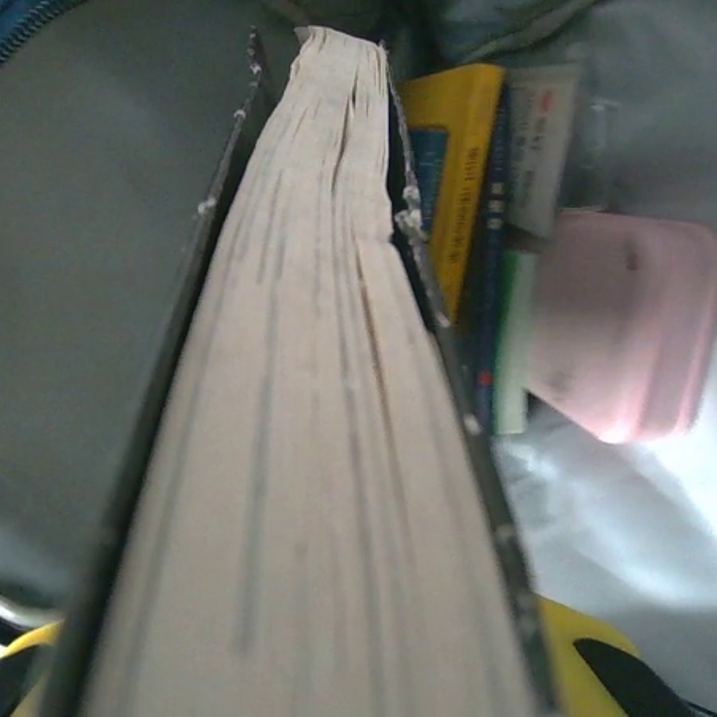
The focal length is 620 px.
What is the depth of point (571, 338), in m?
0.28
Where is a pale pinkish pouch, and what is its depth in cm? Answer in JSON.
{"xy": [625, 329], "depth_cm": 24.9}
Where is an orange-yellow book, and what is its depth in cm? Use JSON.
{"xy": [456, 164], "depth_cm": 33.1}
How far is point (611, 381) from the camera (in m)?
0.25
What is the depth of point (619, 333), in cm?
25.2
